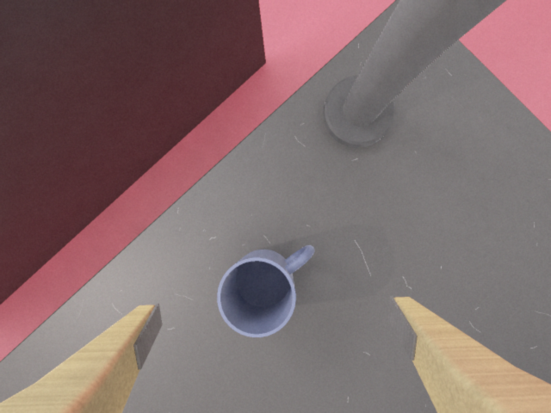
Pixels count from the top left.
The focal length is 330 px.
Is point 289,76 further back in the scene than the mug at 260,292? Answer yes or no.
Yes.
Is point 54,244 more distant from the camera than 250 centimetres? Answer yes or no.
No.
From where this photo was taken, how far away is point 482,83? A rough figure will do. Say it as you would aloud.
Forty-four centimetres.
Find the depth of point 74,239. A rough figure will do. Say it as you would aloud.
One hundred nineteen centimetres.
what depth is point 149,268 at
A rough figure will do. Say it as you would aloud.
Forty-three centimetres.
